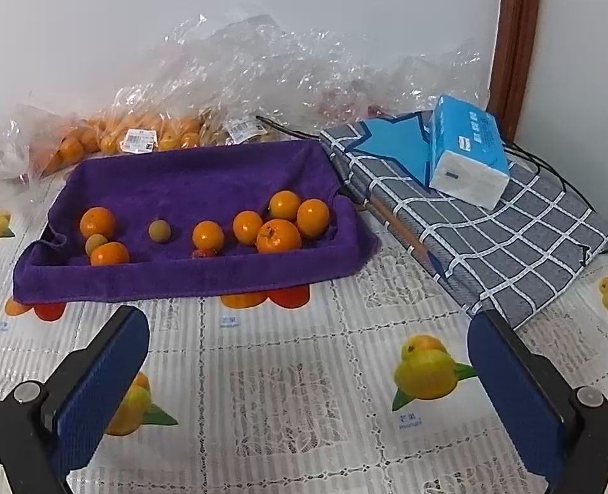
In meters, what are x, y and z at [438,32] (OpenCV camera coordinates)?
(0.238, -0.369, 0.583)

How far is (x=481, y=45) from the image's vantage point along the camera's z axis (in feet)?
1.984

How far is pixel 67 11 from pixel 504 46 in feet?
2.518

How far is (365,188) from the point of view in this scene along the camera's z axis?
0.430 meters

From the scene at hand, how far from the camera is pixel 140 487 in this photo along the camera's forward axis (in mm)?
223

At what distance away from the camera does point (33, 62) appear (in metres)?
0.499

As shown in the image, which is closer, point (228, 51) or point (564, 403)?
point (564, 403)

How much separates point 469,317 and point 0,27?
0.802m

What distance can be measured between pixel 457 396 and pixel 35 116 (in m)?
0.600

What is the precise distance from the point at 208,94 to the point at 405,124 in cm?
29.8

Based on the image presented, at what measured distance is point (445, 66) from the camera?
601mm

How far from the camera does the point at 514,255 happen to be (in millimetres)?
363

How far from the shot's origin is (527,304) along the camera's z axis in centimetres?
31.0

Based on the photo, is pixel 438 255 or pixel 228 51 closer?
pixel 438 255

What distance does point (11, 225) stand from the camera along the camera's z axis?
422 mm

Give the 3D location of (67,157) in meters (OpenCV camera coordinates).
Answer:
(-0.367, -0.128, 0.518)

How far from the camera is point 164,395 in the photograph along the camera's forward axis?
11.09 inches

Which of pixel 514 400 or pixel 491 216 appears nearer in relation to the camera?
pixel 514 400

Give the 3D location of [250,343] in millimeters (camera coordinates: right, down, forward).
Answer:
(-45, 82, 323)

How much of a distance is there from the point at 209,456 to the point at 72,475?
4.37 inches

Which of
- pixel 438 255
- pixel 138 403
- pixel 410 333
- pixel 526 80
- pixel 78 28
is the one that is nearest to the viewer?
pixel 138 403

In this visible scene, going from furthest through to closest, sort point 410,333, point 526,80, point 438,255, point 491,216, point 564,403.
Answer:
point 526,80 → point 491,216 → point 438,255 → point 410,333 → point 564,403

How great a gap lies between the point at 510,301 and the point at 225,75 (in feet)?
1.621
